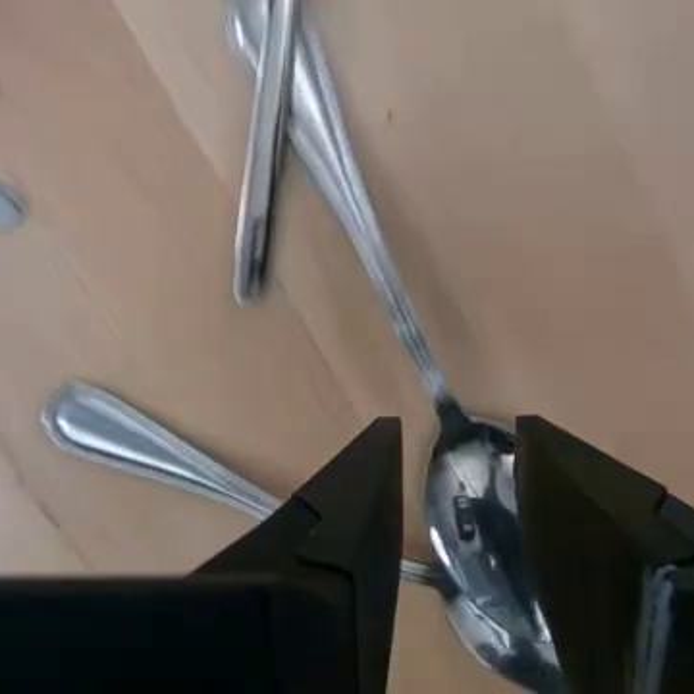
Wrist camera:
The Euclidean distance from the gripper fingertips to the spoon near (471, 531) is 3.1in.
Seen from the camera, the handle near (382, 268) lies at a depth of 6.6in.
On the wrist cam picture, the handle near (382, 268) is away from where the fingers aim, vertically, by 0.6in up.
